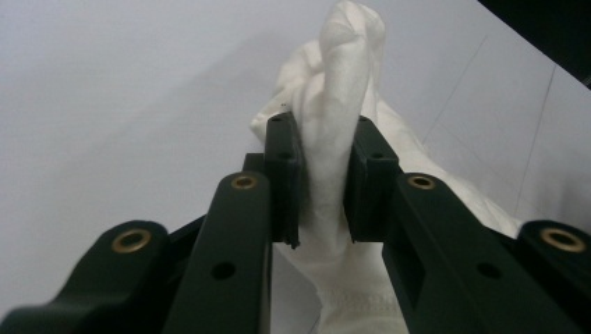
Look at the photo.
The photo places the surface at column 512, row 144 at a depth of 0.27 m.
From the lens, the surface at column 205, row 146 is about 0.17 m away.
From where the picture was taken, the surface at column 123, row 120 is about 0.16 m away.
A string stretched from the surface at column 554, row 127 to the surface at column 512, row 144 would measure 0.08 m.
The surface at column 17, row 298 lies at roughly 0.12 m from the camera.
